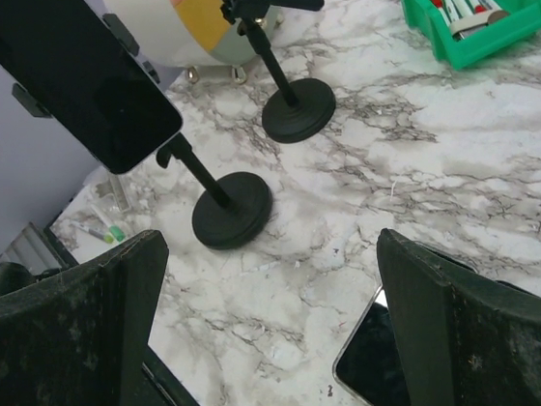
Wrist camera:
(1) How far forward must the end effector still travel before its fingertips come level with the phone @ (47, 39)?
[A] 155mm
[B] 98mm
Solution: [A] 155mm
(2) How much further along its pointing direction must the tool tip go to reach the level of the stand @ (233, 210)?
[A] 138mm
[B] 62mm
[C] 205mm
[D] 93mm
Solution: [C] 205mm
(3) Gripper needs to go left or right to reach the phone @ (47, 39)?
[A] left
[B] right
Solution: [A] left
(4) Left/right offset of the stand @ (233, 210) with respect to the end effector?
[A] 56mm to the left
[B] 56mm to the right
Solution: [A] 56mm to the left
